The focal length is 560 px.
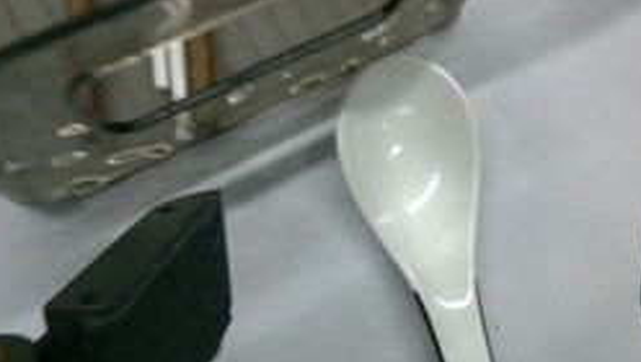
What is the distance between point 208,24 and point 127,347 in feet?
0.24

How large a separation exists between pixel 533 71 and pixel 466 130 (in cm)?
4.2

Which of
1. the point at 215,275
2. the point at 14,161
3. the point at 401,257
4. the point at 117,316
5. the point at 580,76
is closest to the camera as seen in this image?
the point at 117,316

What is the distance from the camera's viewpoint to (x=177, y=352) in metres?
0.08

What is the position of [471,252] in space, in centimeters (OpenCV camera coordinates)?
(4.7, 2.2, 16.9)

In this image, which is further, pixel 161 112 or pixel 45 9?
pixel 45 9

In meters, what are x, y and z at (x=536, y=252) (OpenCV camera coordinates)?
(0.069, 0.023, 0.172)

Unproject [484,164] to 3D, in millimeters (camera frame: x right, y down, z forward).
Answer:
(54, -6, 180)

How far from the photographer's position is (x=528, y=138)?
0.18 meters

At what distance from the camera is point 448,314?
16.6cm

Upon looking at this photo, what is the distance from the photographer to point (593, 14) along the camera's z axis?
19.5 centimetres

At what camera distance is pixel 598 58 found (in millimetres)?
190

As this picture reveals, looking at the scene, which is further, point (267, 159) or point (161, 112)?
point (267, 159)

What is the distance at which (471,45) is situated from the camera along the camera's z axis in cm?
19.1

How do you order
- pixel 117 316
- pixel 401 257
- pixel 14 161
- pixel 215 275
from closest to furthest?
pixel 117 316
pixel 215 275
pixel 14 161
pixel 401 257

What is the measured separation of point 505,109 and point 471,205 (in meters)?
0.04

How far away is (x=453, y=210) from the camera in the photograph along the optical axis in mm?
172

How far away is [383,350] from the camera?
0.17 m

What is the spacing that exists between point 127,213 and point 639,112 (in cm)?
17.3

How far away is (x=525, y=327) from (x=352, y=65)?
0.10 meters

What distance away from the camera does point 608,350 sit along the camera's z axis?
0.16m

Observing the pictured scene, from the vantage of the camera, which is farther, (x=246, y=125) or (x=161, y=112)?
(x=246, y=125)

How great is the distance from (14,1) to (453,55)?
143mm
